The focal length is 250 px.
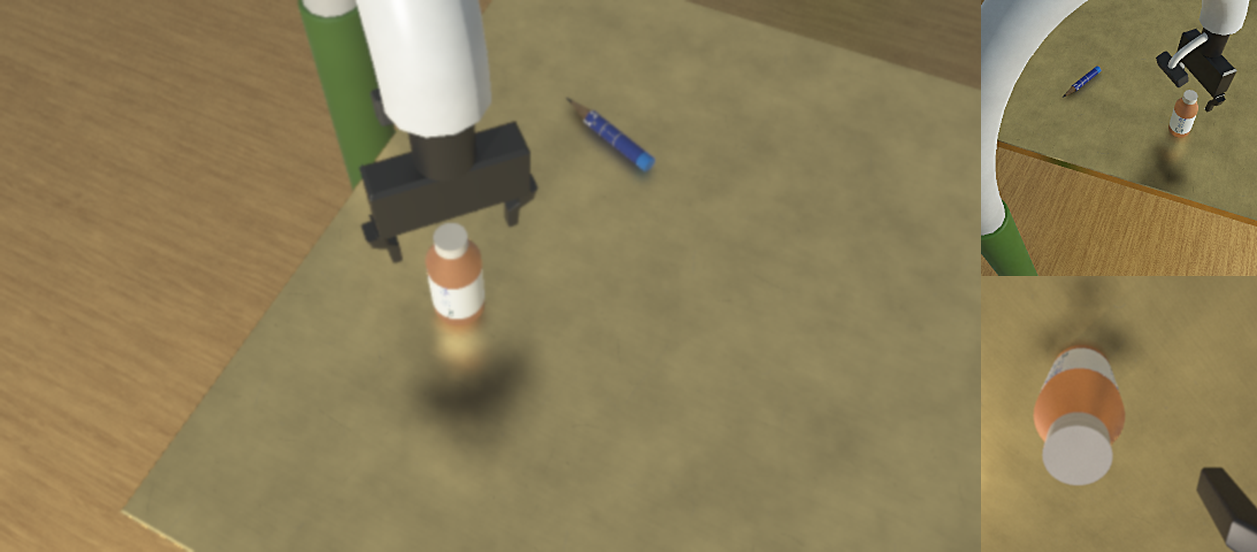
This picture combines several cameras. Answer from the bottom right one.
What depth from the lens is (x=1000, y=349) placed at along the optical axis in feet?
0.65

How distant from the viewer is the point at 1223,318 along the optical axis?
0.699 ft

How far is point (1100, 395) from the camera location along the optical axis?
12.8cm

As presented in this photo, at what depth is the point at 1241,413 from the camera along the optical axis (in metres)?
0.25

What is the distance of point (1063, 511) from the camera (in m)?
0.28

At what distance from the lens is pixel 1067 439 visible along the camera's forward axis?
0.11 metres

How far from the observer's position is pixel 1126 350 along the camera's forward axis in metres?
0.21

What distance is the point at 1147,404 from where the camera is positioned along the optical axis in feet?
0.78
